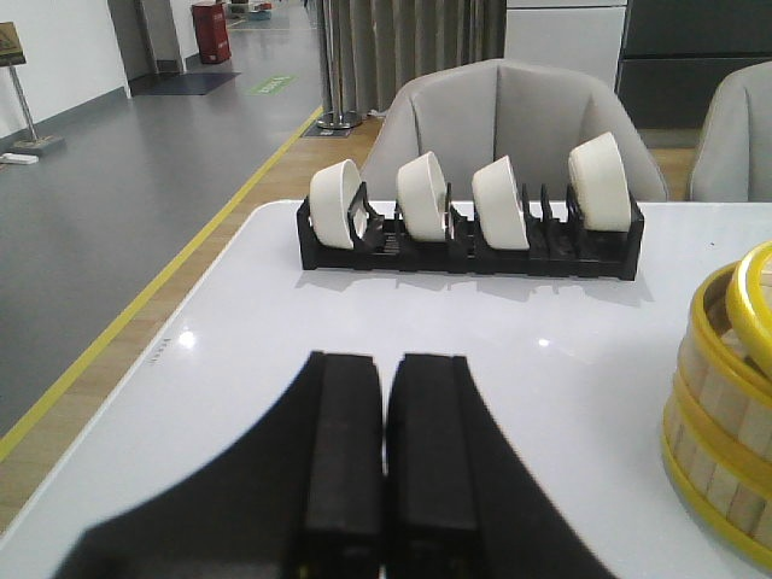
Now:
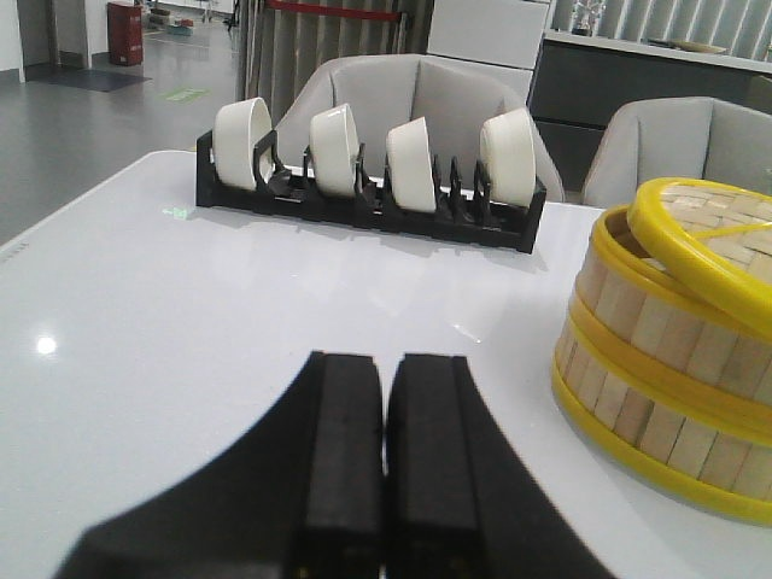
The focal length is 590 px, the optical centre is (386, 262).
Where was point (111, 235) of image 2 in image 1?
[235, 317]
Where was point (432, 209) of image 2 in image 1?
[525, 247]
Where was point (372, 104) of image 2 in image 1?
[454, 119]
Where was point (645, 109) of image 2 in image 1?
[754, 78]
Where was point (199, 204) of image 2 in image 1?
[305, 268]
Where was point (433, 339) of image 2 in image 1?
[538, 407]
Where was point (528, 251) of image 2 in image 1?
[631, 278]
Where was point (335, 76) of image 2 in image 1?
[415, 100]
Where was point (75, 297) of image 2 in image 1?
[215, 394]
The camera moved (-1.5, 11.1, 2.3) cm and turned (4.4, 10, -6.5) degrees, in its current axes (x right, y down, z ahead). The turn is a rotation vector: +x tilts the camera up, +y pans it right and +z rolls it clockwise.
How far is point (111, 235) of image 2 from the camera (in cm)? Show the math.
Same point in image 1: (235, 317)
Lens distortion: small
Without the rotation = (235, 317) rotated by (-4.4, -10, 6.5) degrees = (109, 343)
Parallax in y = 343 − 235 = 108 px
Pixels from centre = 343 − 262 = 81 px
Depth = (focal length × move down − pixels from centre × move ahead) ÷ parallax = (590 × 11.1 − 81 × 2.3) ÷ 108 = (6549 − 186.3) ÷ 108 = 6362.7 ÷ 108 = 58.9 cm
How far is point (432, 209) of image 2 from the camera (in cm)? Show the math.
Same point in image 1: (525, 247)
Lens distortion: small
Without the rotation = (525, 247) rotated by (-4.4, -10, 6.5) degrees = (418, 302)
Parallax in y = 302 − 209 = 93 px
Pixels from centre = 302 − 262 = 40 px
Depth = (focal length × move down − pixels from centre × move ahead) ÷ parallax = (590 × 11.1 − 40 × 2.3) ÷ 93 = (6549 − 92) ÷ 93 = 6457 ÷ 93 = 69.4 cm
